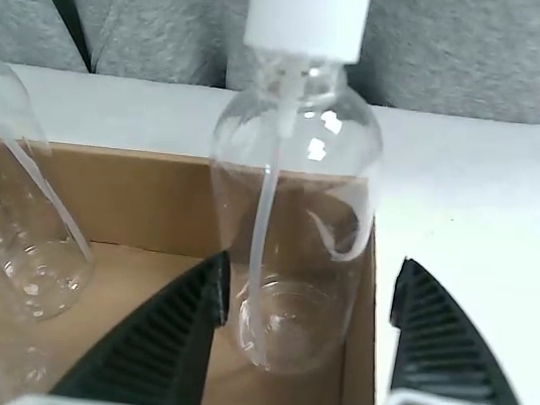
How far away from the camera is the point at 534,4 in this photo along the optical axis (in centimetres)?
24.9

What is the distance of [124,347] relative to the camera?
9.3 centimetres

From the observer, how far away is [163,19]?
0.307m

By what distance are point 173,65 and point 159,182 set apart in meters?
0.175

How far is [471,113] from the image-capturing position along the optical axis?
1.000 feet

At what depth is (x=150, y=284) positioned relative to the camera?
19.9 cm

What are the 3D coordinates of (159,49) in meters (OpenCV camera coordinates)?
(-0.078, -0.108, 0.325)

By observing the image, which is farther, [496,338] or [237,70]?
[237,70]

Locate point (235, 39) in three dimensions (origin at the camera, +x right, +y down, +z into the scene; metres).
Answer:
(-0.023, -0.108, 0.303)

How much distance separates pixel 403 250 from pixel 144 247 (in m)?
0.123

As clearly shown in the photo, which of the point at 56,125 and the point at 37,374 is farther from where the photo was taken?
the point at 56,125

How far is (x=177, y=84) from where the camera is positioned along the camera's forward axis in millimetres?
342

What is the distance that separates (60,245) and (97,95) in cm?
16.4

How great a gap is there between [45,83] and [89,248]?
0.194 m

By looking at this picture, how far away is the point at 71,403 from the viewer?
7.7cm

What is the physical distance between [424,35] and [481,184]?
0.315 ft

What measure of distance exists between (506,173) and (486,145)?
28mm

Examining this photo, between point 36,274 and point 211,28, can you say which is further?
point 211,28

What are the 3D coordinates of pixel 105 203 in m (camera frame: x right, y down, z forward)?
(-0.071, 0.000, 0.196)

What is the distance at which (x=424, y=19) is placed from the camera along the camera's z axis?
0.889 feet

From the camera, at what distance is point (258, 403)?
165 millimetres
